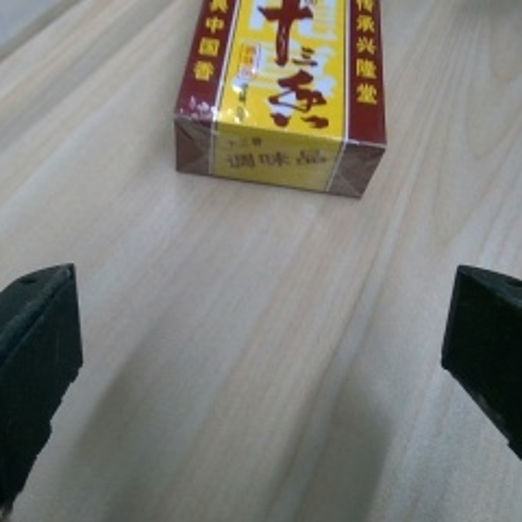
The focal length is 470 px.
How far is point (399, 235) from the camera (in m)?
0.142
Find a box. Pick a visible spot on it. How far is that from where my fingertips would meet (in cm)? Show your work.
Where the fingertips would meet: at (262, 292), depth ≈ 11.4 cm
Box: at (281, 103), depth ≈ 13.1 cm
Forward = object depth - fingertip depth = 13.1 - 11.4 = 1.7 cm
Right of the fingertips ≈ 0.7 cm
Down from the fingertips ≈ -5.1 cm
Straight-line distance = √(forward² + right² + down²) = √(1.7² + 0.7² + (-5.1)²) = 5.4 cm
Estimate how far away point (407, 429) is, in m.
0.115
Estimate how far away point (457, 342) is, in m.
0.088
